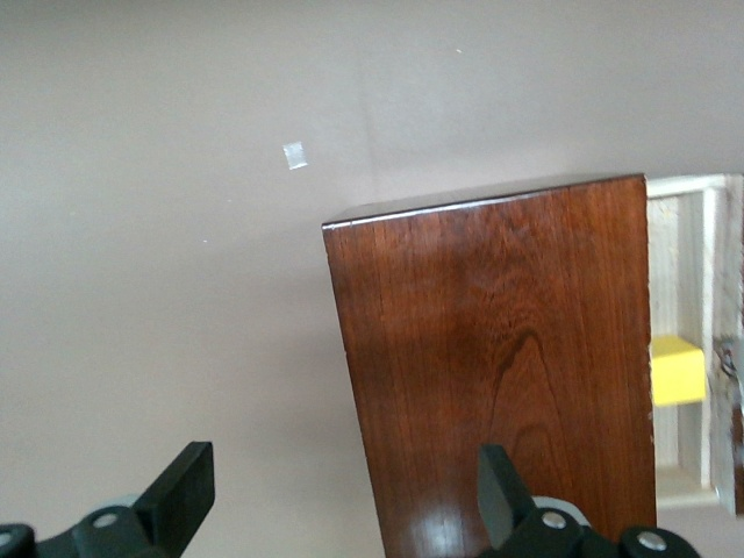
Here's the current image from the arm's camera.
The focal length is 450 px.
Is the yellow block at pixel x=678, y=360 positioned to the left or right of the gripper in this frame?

Right

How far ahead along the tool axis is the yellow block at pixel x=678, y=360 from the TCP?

Roughly 0.248 m

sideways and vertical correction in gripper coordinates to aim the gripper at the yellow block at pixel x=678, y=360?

Right by 0.290 m; down by 0.031 m

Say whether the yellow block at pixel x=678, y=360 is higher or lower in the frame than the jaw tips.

Higher

